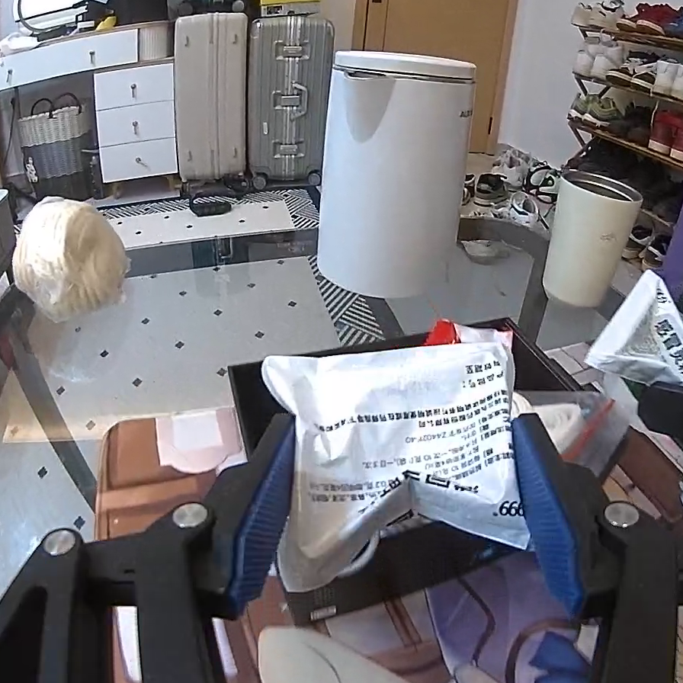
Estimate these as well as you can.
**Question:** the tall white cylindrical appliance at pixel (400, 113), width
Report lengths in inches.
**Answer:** about 5.0 inches

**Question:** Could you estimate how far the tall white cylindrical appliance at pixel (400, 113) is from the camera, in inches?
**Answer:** about 14.1 inches

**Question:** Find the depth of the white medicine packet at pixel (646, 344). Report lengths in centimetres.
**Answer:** about 16.4 centimetres

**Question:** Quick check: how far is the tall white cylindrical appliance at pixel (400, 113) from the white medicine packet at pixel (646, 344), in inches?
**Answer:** about 10.9 inches

